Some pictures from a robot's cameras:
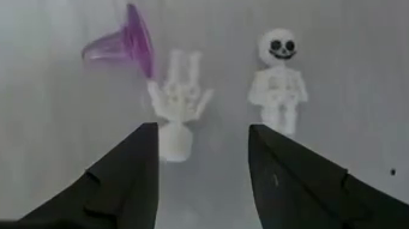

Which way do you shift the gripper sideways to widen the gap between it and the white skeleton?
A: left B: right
A
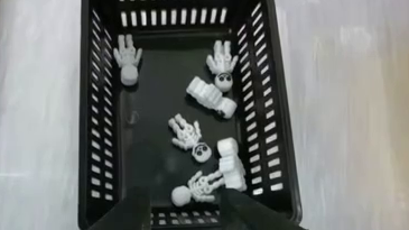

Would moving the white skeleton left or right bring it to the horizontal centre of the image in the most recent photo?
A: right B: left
A
